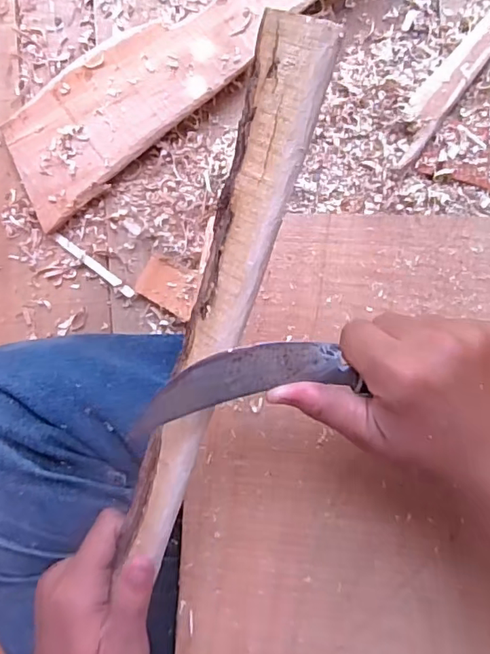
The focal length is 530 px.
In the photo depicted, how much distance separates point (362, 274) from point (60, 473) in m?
0.225

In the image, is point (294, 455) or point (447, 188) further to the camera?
point (447, 188)

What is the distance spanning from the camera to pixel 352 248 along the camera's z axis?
341mm

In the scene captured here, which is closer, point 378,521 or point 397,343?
point 397,343

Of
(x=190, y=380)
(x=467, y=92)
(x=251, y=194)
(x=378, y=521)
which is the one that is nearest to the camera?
(x=251, y=194)

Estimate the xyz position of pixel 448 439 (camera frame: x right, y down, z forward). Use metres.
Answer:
(0.090, 0.048, 0.250)

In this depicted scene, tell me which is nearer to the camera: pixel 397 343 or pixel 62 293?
pixel 397 343

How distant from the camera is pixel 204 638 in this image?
14.29 inches

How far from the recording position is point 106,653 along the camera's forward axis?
31.7 centimetres

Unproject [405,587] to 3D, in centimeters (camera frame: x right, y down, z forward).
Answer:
(9.6, 15.2, 35.1)

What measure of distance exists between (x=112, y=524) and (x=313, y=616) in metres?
0.135

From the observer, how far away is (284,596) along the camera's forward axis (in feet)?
1.171

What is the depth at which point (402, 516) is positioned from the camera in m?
0.346

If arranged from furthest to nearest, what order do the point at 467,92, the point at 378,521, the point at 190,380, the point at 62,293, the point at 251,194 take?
1. the point at 62,293
2. the point at 467,92
3. the point at 378,521
4. the point at 190,380
5. the point at 251,194

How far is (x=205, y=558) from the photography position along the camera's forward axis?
0.361 metres

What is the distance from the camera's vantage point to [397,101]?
510 millimetres

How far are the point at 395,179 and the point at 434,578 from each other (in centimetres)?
34.5

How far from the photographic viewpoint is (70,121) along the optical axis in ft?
1.704

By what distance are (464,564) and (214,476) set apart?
0.157 metres

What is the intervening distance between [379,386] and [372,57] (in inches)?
15.97

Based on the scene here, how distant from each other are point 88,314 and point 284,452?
0.305m

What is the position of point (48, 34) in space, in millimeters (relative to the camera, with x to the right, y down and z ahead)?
(-216, -321, 534)

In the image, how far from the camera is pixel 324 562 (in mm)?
354
